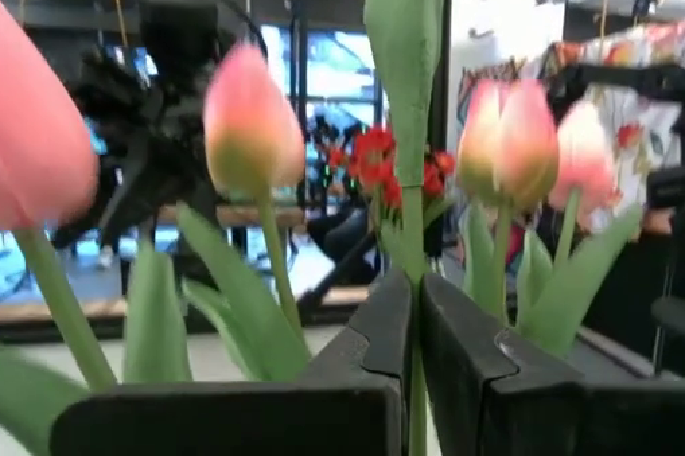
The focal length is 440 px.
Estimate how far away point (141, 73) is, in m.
0.337
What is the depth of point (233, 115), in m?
0.161
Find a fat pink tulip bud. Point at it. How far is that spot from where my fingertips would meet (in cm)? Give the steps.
Where the fingertips would meet: pixel (415, 294), depth ≈ 11.0 cm
Fat pink tulip bud: pixel (255, 139), depth ≈ 16.3 cm
Ahead = object depth − fingertip depth = 16.3 − 11.0 = 5.3 cm
Right of the fingertips ≈ -5.5 cm
Down from the fingertips ≈ -4.9 cm
Total distance = √(ahead² + right² + down²) = √(5.3² + (-5.5)² + (-4.9)²) = 9.1 cm
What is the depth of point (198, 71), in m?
0.372
